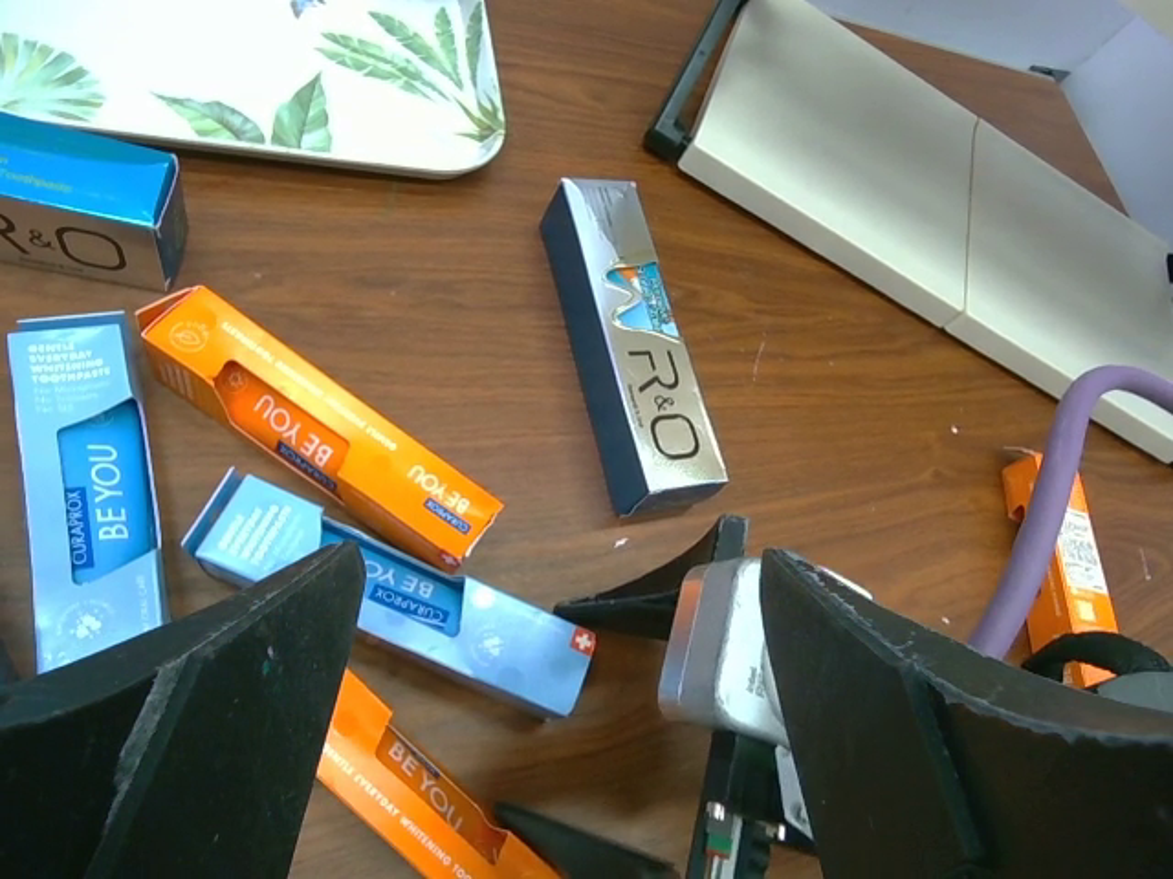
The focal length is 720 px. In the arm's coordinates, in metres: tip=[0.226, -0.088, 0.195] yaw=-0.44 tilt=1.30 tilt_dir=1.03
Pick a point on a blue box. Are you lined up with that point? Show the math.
Blue box: at (495, 641)
Going straight down, the gripper lands at: (433, 667)
Error right in the picture ≈ 0.024 m
Error up in the picture ≈ 0.011 m
Picture right, in the arm's axes = (cos(yaw), sin(yaw)) = (cos(-0.44), sin(-0.44)) = (0.905, -0.426)
Picture up, in the arm's axes = (-sin(yaw), cos(yaw)) = (0.426, 0.905)
Move = error right × picture right + error up × picture up = 0.024 × (0.905, -0.426) + 0.011 × (0.426, 0.905) = (0.026, 0.000) m
Goal = tip + move = (0.226, -0.088) + (0.026, 0.000) = (0.252, -0.088) m
Distance to move = √(0.026² + 0.000²) = 0.026 m
Lined up (within 0.02 m)? 0.026 ≥ 0.02, so no
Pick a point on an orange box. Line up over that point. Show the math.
Orange box: at (209, 352)
Going straight down, the gripper lands at: (433, 667)
Error right in the picture ≈ -0.105 m
Error up in the picture ≈ 0.117 m
Picture right, in the arm's axes = (cos(yaw), sin(yaw)) = (cos(-0.44), sin(-0.44)) = (0.905, -0.426)
Picture up, in the arm's axes = (-sin(yaw), cos(yaw)) = (0.426, 0.905)
Move = error right × picture right + error up × picture up = -0.105 × (0.905, -0.426) + 0.117 × (0.426, 0.905) = (-0.045, 0.151) m
Goal = tip + move = (0.226, -0.088) + (-0.045, 0.151) = (0.181, 0.063) m
Distance to move = √((-0.045)² + 0.151²) = 0.158 m
Lined up before moving (within 0.02 m)? 0.158 ≥ 0.02, so no
